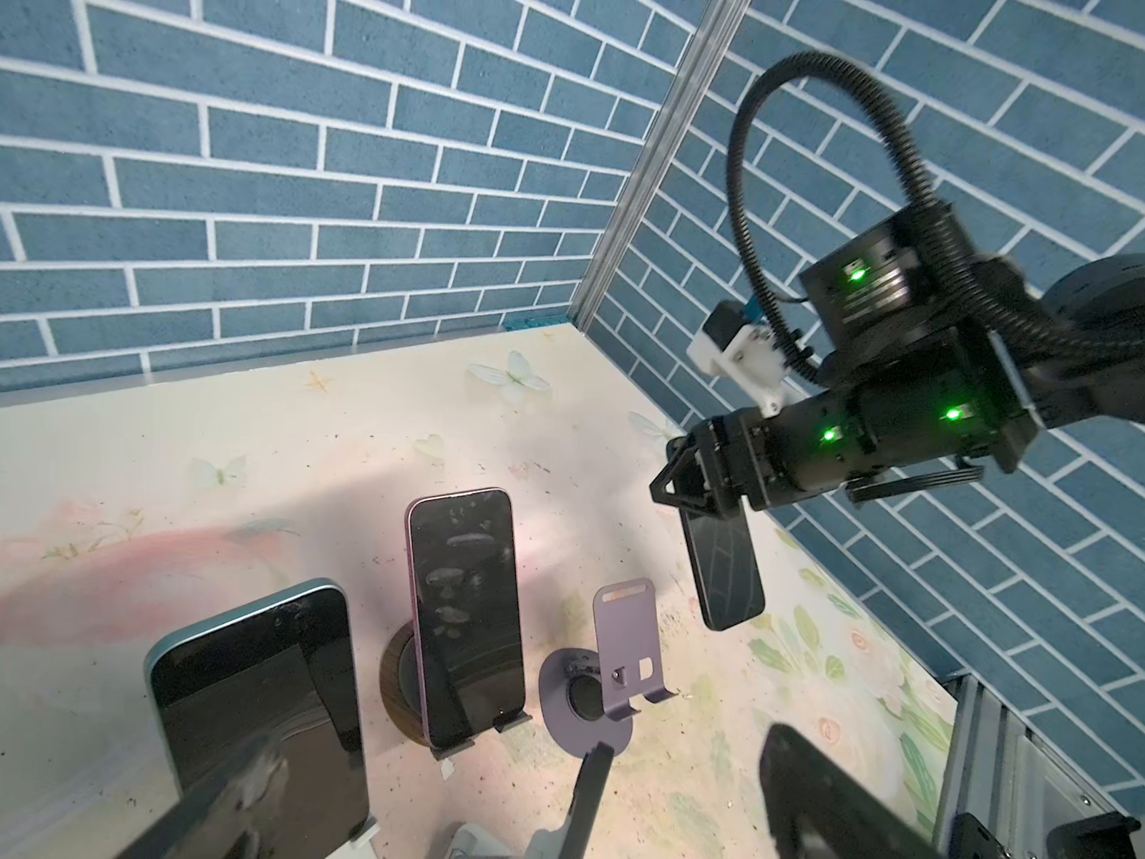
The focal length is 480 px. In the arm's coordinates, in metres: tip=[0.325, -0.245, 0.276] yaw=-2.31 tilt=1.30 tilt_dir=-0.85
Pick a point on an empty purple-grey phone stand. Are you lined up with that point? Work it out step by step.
Empty purple-grey phone stand: pixel (624, 656)
Spot straight below the gripper: below the picture
Error right in the picture ≈ 0.149 m
Error up in the picture ≈ 0.123 m
Picture right, in the arm's axes = (cos(yaw), sin(yaw)) = (cos(-2.31), sin(-2.31)) = (-0.674, -0.739)
Picture up, in the arm's axes = (-sin(yaw), cos(yaw)) = (0.739, -0.674)
Move = error right × picture right + error up × picture up = 0.149 × (-0.674, -0.739) + 0.123 × (0.739, -0.674) = (-0.010, -0.193) m
Goal = tip + move = (0.325, -0.245) + (-0.010, -0.193) = (0.315, -0.438) m
Length of the move = √((-0.010)² + (-0.193)²) = 0.193 m
Lined up (within 0.02 m)? 0.193 ≥ 0.02, so no
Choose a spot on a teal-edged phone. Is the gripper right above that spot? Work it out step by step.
Teal-edged phone: pixel (257, 705)
Spot straight below the gripper: below the picture
Error right in the picture ≈ -0.064 m
Error up in the picture ≈ 0.042 m
Picture right, in the arm's axes = (cos(yaw), sin(yaw)) = (cos(-2.31), sin(-2.31)) = (-0.674, -0.739)
Picture up, in the arm's axes = (-sin(yaw), cos(yaw)) = (0.739, -0.674)
Move = error right × picture right + error up × picture up = -0.064 × (-0.674, -0.739) + 0.042 × (0.739, -0.674) = (0.074, 0.019) m
Goal = tip + move = (0.325, -0.245) + (0.074, 0.019) = (0.399, -0.226) m
Length of the move = √(0.074² + 0.019²) = 0.076 m
Lined up (within 0.02 m)? 0.076 ≥ 0.02, so no
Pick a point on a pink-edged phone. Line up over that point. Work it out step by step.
Pink-edged phone: pixel (469, 618)
Spot straight below the gripper: below the picture
Error right in the picture ≈ 0.031 m
Error up in the picture ≈ 0.119 m
Picture right, in the arm's axes = (cos(yaw), sin(yaw)) = (cos(-2.31), sin(-2.31)) = (-0.674, -0.739)
Picture up, in the arm's axes = (-sin(yaw), cos(yaw)) = (0.739, -0.674)
Move = error right × picture right + error up × picture up = 0.031 × (-0.674, -0.739) + 0.119 × (0.739, -0.674) = (0.067, -0.103) m
Goal = tip + move = (0.325, -0.245) + (0.067, -0.103) = (0.392, -0.348) m
Length of the move = √(0.067² + (-0.103)²) = 0.123 m
Lined up before moving (within 0.02 m)? 0.123 ≥ 0.02, so no
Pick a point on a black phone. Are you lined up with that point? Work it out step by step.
Black phone: pixel (723, 572)
Spot straight below the gripper: below the picture
Error right in the picture ≈ 0.232 m
Error up in the picture ≈ 0.187 m
Picture right, in the arm's axes = (cos(yaw), sin(yaw)) = (cos(-2.31), sin(-2.31)) = (-0.674, -0.739)
Picture up, in the arm's axes = (-sin(yaw), cos(yaw)) = (0.739, -0.674)
Move = error right × picture right + error up × picture up = 0.232 × (-0.674, -0.739) + 0.187 × (0.739, -0.674) = (-0.018, -0.297) m
Goal = tip + move = (0.325, -0.245) + (-0.018, -0.297) = (0.307, -0.542) m
Length of the move = √((-0.018)² + (-0.297)²) = 0.298 m
Lined up (within 0.02 m)? 0.298 ≥ 0.02, so no
